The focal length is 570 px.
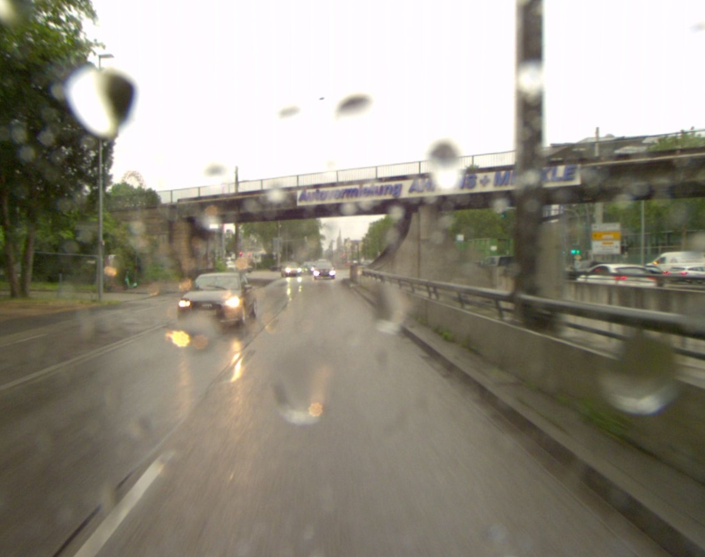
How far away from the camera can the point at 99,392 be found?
25.4 feet

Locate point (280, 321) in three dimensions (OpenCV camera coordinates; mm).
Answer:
(-2208, 1256, 16666)

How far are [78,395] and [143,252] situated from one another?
29857 millimetres

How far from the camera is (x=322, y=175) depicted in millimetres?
37453

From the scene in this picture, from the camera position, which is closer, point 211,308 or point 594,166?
point 211,308

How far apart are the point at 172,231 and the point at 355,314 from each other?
3160 cm

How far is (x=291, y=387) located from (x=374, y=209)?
33.6m

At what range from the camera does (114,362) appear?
10331 millimetres

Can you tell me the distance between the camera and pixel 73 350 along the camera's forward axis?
11414 mm

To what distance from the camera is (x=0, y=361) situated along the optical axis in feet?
33.1

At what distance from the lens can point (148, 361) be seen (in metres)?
10.2

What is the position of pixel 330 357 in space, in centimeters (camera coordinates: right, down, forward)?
(-46, 141, 1026)

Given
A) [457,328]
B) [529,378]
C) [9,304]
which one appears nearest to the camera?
[529,378]

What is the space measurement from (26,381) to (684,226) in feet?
237

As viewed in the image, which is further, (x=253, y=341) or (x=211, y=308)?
(x=211, y=308)

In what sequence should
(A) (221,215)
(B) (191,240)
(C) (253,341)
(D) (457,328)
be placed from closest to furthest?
(D) (457,328), (C) (253,341), (B) (191,240), (A) (221,215)

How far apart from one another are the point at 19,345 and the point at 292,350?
596 centimetres

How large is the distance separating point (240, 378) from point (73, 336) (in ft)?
23.0

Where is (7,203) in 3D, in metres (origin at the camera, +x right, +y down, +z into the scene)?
(-12.71, -2.75, 20.20)

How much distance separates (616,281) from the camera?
68.6 feet

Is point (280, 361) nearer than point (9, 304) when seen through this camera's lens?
Yes

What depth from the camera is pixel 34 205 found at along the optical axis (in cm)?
2081

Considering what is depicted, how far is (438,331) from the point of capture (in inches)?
449
